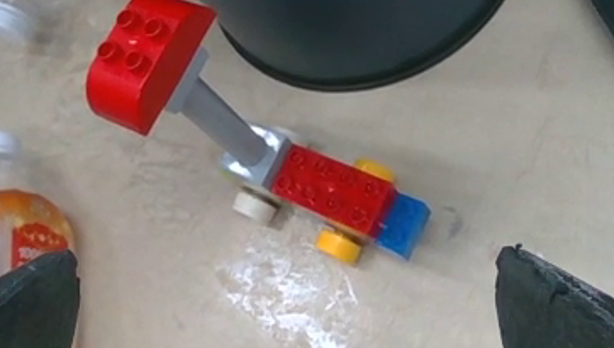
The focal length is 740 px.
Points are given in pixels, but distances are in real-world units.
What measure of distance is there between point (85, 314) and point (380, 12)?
290mm

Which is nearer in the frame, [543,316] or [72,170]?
[543,316]

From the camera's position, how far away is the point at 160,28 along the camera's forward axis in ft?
1.002

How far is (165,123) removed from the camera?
1.769 ft

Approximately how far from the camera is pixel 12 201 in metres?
0.481

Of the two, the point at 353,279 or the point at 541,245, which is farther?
the point at 353,279

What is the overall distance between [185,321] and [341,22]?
0.219 metres

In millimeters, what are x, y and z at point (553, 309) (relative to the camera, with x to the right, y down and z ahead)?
(39, 22, 119)

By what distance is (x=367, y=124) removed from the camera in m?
0.484

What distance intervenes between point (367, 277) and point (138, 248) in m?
0.167

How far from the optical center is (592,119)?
17.18 inches

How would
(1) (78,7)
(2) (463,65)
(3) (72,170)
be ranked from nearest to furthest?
(2) (463,65) → (3) (72,170) → (1) (78,7)

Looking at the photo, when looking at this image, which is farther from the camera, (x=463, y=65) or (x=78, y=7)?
(x=78, y=7)

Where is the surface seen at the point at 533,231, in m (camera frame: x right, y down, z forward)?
(0.130, 0.034, 0.429)

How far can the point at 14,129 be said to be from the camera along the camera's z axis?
0.586 meters

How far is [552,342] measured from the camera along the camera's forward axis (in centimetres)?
12.0

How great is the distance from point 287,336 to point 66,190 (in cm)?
21.1

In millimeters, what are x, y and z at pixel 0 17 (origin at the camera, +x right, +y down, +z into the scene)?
(-232, -118, 549)

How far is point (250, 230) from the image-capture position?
1.609 ft

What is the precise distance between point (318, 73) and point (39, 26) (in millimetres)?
270

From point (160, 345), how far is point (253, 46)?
208 millimetres

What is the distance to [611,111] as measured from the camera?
0.434 m

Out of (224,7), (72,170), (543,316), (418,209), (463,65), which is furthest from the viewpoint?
(72,170)
